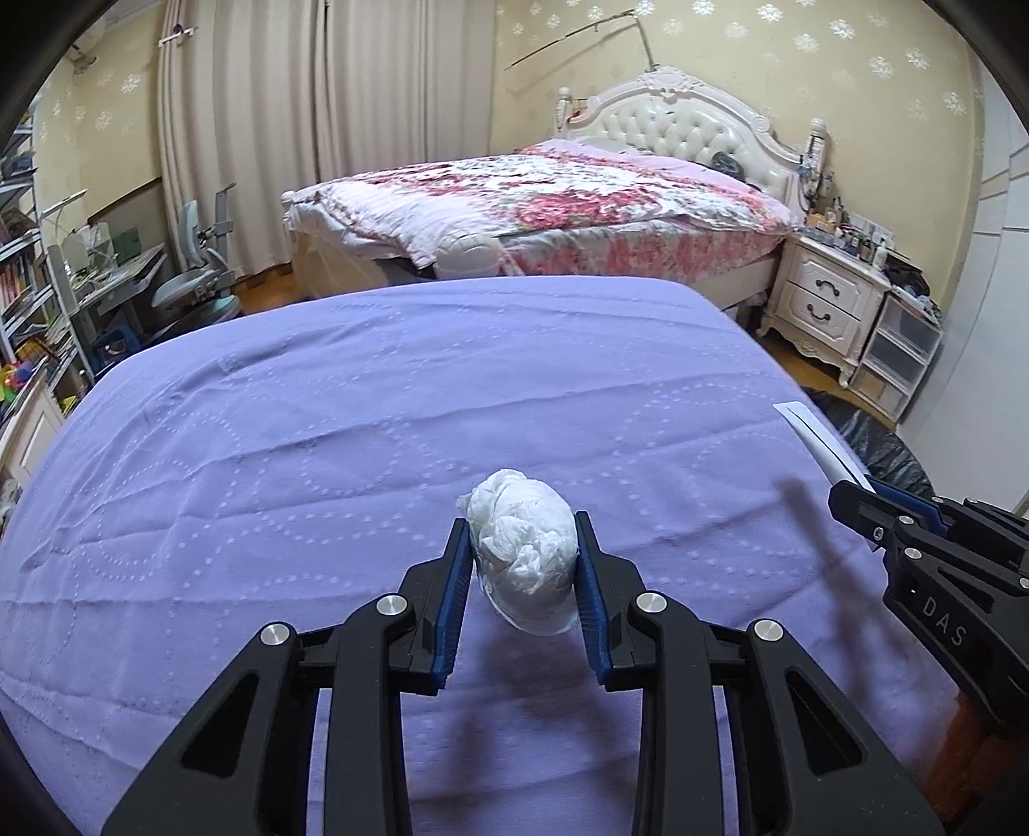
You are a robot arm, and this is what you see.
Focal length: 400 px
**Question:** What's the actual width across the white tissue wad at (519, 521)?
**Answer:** 2.9 centimeters

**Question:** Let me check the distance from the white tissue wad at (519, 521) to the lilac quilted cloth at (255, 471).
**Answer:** 17.4 centimeters

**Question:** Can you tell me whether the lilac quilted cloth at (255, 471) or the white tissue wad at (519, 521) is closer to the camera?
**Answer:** The white tissue wad

